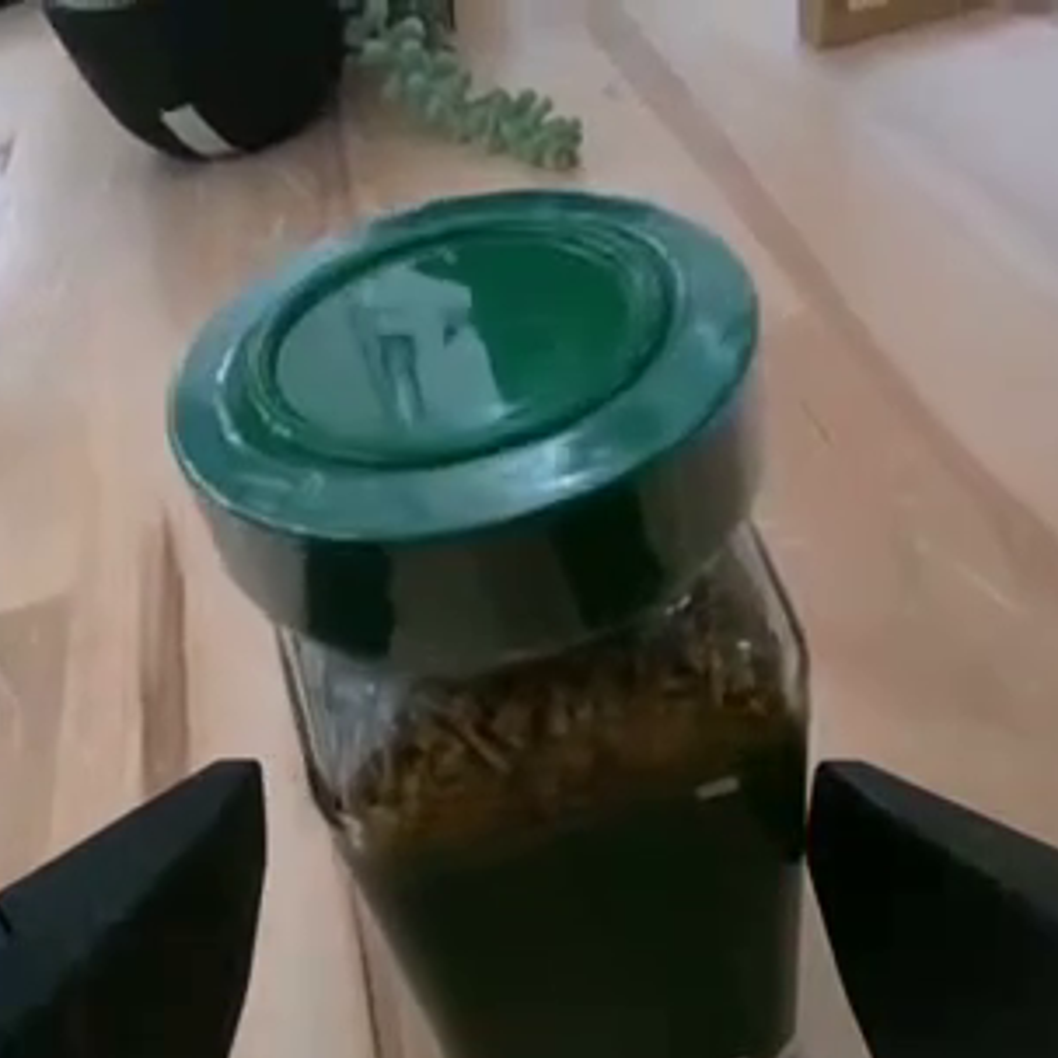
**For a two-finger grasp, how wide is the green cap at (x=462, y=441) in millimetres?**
38

